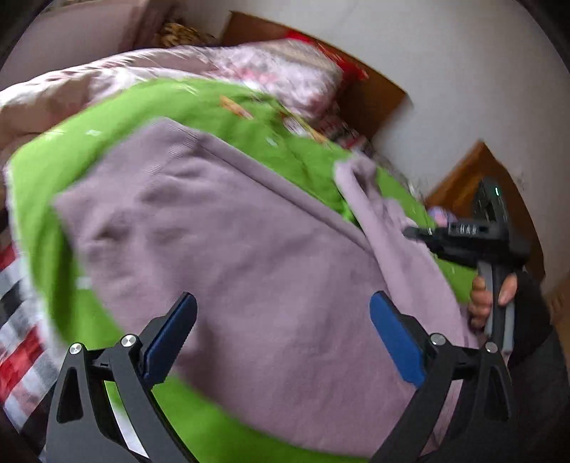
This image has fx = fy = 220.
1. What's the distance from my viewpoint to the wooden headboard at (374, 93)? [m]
1.143 m
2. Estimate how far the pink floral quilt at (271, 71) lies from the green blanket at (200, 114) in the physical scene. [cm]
95.9 cm
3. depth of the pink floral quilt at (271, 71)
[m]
0.879 m
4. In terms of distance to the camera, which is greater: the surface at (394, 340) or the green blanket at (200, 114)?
the green blanket at (200, 114)
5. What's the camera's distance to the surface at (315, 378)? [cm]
12.0 cm
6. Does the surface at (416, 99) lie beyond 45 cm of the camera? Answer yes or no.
yes
